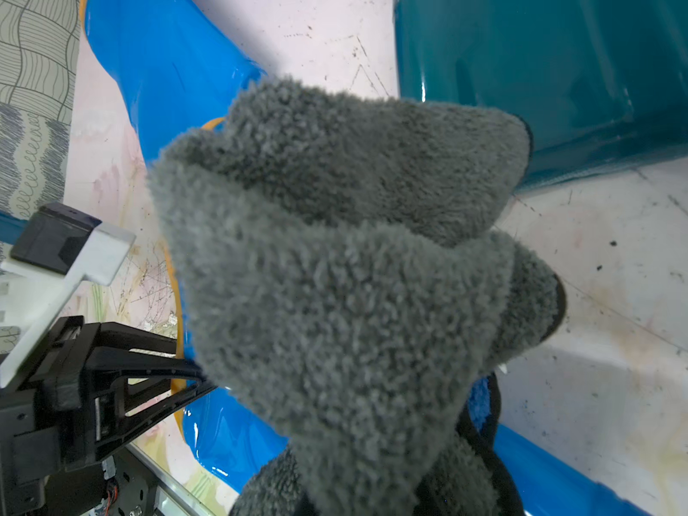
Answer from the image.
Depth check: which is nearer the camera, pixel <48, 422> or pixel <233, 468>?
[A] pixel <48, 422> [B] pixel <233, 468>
A

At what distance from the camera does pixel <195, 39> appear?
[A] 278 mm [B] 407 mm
A

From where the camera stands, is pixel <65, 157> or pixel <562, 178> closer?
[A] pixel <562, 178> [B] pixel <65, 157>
A

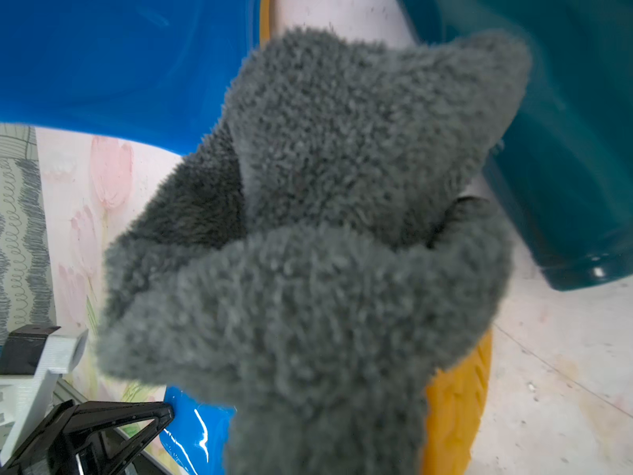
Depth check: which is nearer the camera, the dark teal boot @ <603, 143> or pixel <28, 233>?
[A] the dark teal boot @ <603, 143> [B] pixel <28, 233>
A

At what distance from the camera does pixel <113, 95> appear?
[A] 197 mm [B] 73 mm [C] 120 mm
C

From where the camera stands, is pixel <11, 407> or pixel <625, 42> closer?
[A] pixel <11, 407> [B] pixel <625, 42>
B

